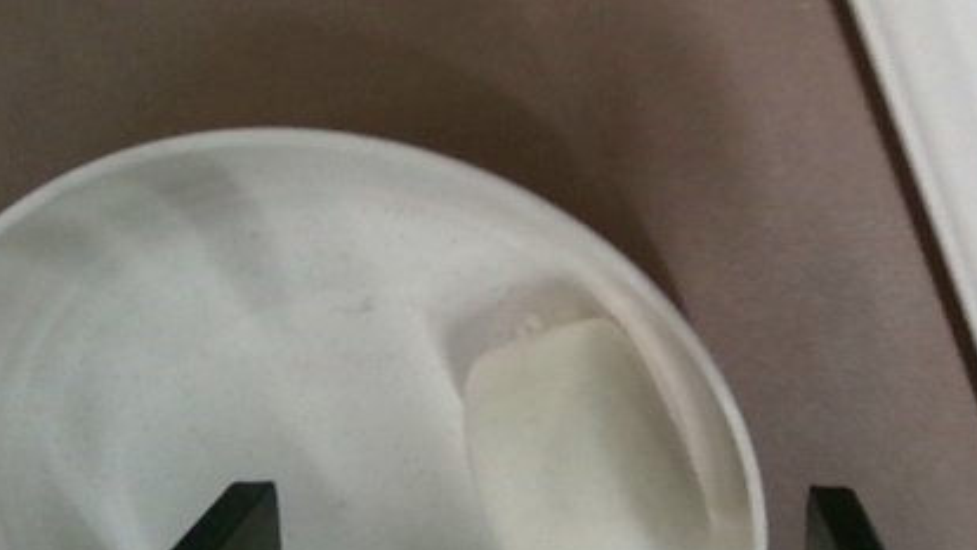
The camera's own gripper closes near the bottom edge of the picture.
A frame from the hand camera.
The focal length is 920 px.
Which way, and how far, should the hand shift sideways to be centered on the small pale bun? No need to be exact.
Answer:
6 mm to the right
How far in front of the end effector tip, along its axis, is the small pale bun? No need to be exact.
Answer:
40 mm
